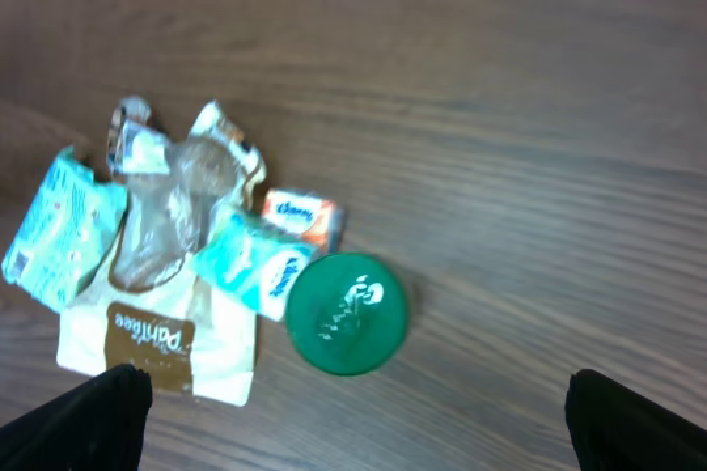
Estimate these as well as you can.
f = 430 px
Operator: Distance from the jaw tips to the soft teal-and-white Kleenex tissue packet at <64, 236> along the approach axis? Reply in plain English.
Robot: Something like 8.8 inches.
Operator: How far do I shift left or right to line up with the soft teal-and-white Kleenex tissue packet at <64, 236>? Reply in plain English.
Robot: Roughly 9.3 inches to the left.
